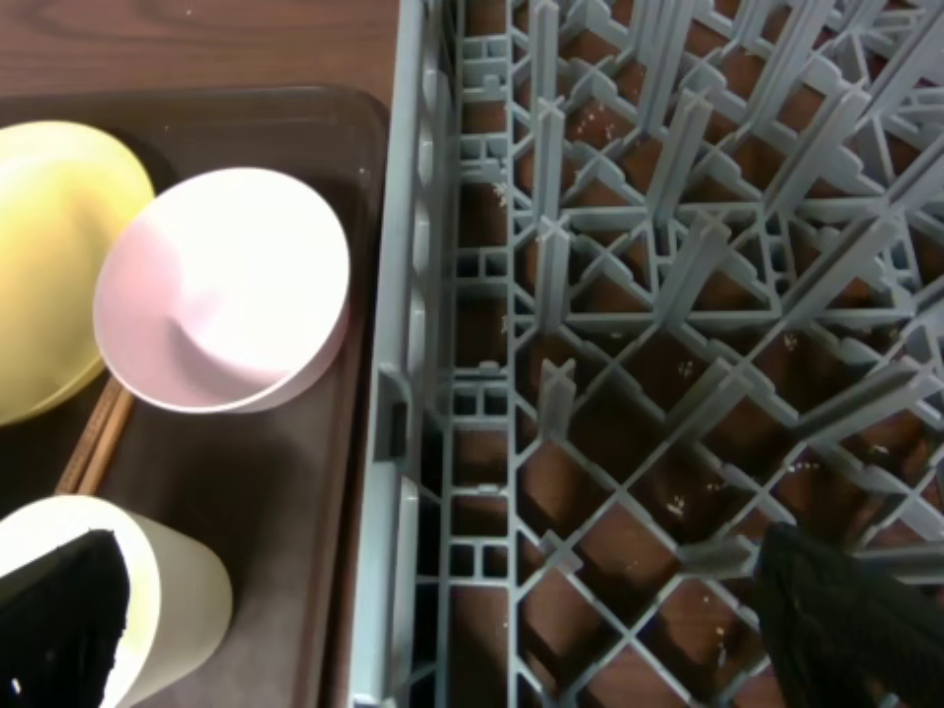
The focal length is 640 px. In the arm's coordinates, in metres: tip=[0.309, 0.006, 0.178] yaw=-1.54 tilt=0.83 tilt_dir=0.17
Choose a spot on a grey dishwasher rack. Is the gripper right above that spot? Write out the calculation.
Grey dishwasher rack: pixel (689, 295)
Going straight down, the gripper lands at: (492, 604)
Offset right in the picture ≈ 0.084 m
Offset up in the picture ≈ 0.115 m
Picture right, in the arm's axes = (cos(yaw), sin(yaw)) = (cos(-1.54), sin(-1.54)) = (0.031, -1.000)
Picture up, in the arm's axes = (-sin(yaw), cos(yaw)) = (1.000, 0.031)
Move = offset right × picture right + offset up × picture up = 0.084 × (0.031, -1.000) + 0.115 × (1.000, 0.031) = (0.118, -0.080) m
New position = tip + move = (0.309, 0.006) + (0.118, -0.080) = (0.427, -0.074) m
Distance to move = √(0.118² + (-0.080)²) = 0.143 m
Lined up (within 0.02 m)? 0.143 ≥ 0.02, so no
